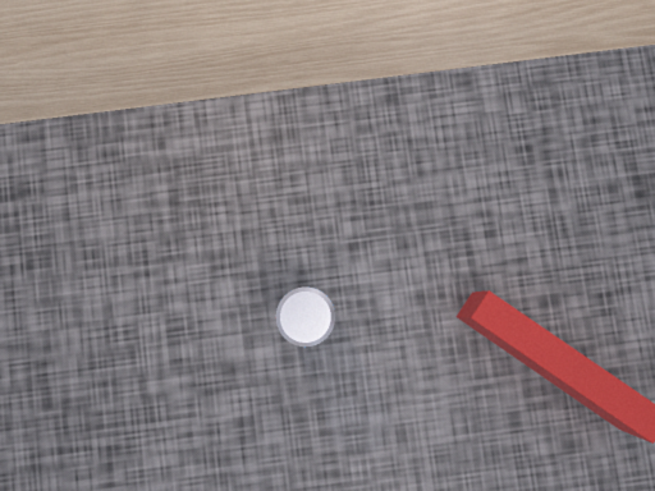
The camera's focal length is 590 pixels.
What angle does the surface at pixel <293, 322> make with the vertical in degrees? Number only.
90

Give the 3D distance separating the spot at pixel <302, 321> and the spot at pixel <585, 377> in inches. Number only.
11.4

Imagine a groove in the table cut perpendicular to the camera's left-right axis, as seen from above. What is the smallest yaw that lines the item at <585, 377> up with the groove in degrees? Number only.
59

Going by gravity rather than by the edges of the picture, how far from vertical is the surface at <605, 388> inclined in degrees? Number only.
90

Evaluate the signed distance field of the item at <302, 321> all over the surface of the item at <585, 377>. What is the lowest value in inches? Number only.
5.4

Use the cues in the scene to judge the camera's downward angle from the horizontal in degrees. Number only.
84

